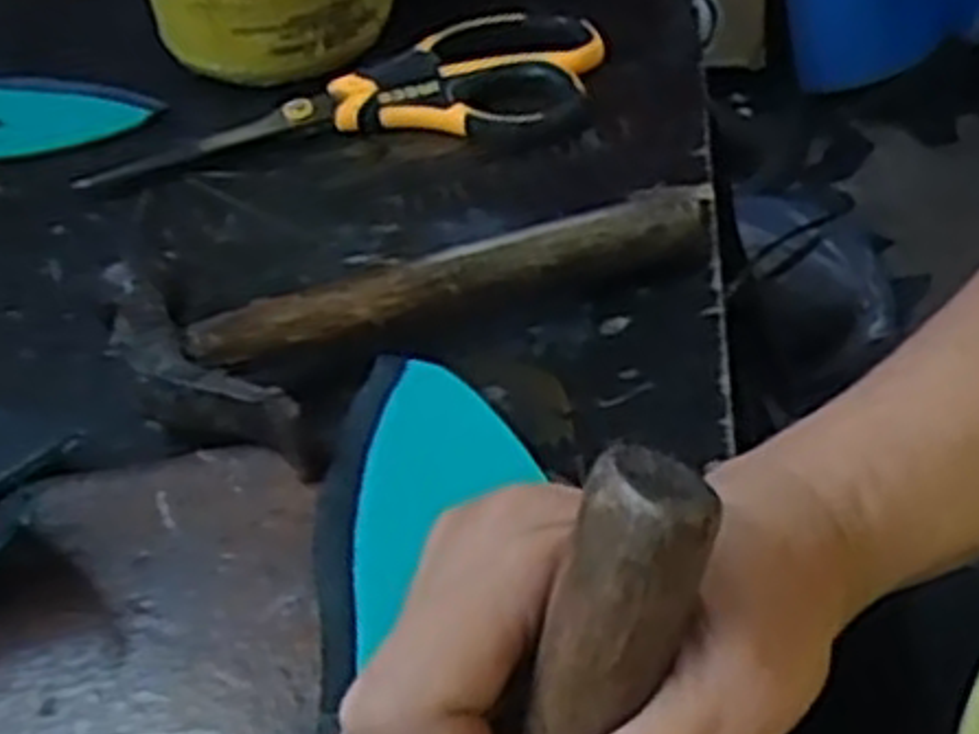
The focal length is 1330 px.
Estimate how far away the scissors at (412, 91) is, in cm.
52.5
